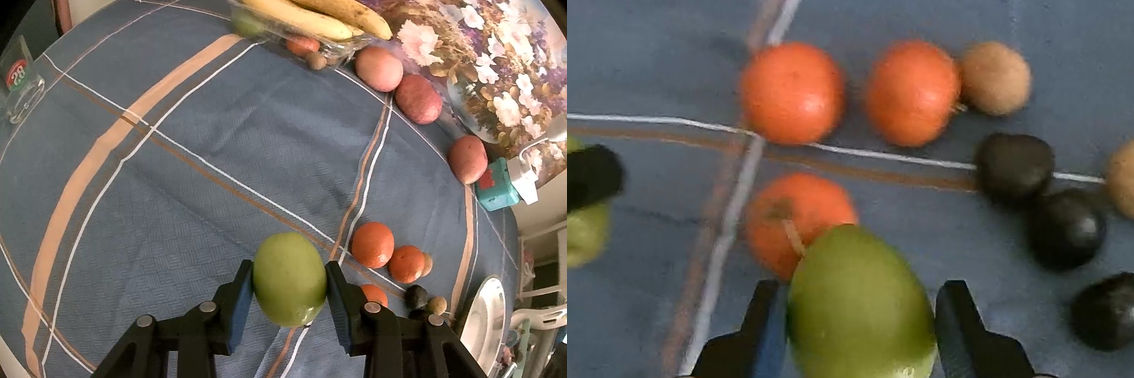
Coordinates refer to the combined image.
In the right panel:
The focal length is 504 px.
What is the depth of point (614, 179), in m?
0.151
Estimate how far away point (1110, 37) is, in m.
0.171
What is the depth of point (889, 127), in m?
0.163
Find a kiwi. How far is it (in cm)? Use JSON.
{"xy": [994, 76], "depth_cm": 16.0}
